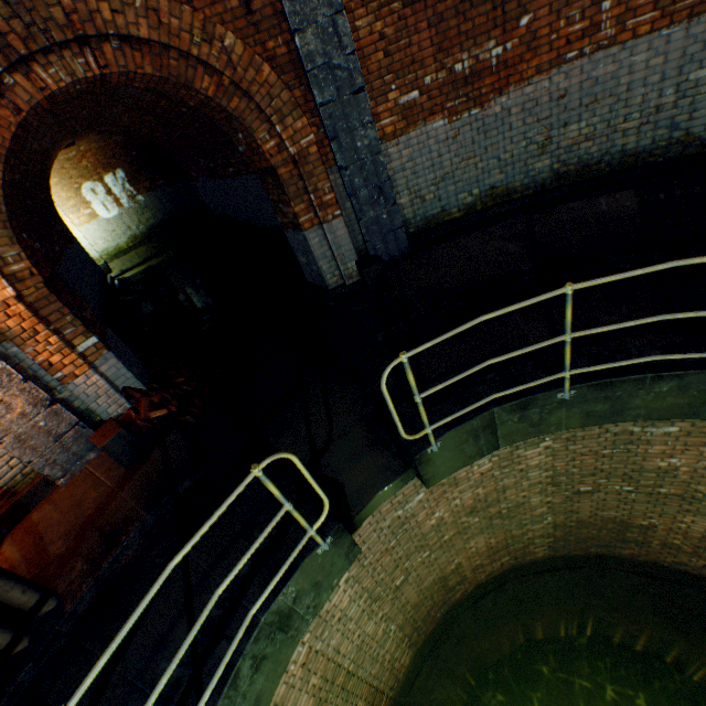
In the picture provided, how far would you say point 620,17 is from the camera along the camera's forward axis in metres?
4.20

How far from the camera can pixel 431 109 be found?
4.98 metres

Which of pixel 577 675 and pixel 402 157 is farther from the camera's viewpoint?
pixel 577 675

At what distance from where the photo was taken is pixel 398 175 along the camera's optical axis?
5.45 m

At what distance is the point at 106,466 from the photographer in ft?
15.1

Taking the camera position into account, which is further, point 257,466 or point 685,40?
point 685,40

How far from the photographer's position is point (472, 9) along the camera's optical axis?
4.34 metres

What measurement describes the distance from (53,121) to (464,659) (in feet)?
53.1

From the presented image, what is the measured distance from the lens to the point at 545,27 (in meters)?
4.38

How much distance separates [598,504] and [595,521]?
556 millimetres

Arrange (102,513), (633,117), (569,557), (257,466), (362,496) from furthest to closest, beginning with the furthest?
(569,557)
(633,117)
(102,513)
(362,496)
(257,466)

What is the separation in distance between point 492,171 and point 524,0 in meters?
1.88

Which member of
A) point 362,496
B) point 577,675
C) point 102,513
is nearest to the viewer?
point 362,496

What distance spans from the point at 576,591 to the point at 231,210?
45.4 ft

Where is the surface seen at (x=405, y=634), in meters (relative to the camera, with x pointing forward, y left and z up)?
(5.91, -0.88, -4.72)

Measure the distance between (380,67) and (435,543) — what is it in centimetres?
674

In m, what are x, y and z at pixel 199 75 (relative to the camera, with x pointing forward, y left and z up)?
(4.25, 1.85, 3.34)

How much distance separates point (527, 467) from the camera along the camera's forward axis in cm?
493

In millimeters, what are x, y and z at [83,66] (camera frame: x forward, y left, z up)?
(3797, 2901, 3079)

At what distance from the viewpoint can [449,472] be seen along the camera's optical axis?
399cm

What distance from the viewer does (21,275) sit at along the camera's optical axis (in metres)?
3.98

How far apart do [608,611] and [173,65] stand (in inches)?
510
